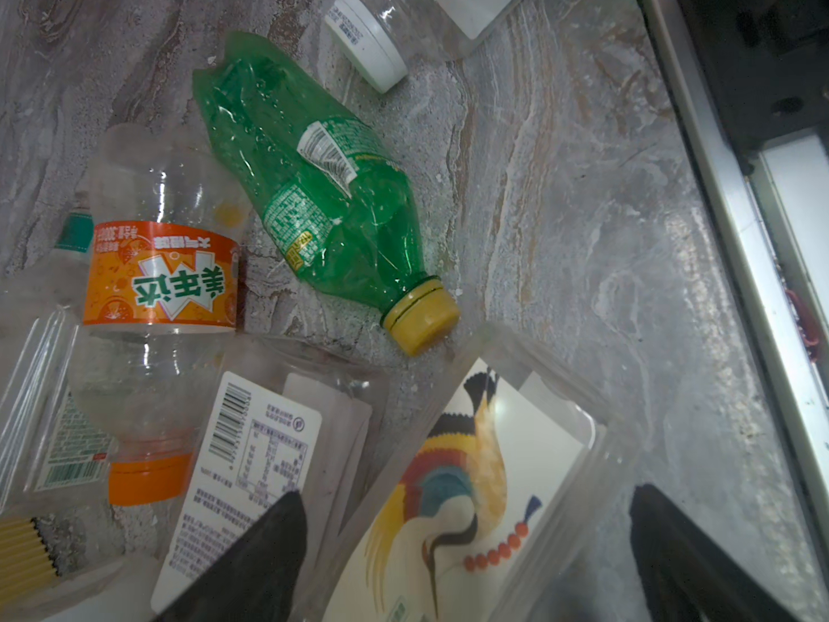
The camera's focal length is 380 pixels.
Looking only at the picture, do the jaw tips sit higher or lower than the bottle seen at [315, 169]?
lower
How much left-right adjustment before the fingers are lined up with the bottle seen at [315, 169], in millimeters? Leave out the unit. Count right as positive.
-67
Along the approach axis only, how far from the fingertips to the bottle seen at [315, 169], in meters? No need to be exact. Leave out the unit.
0.11
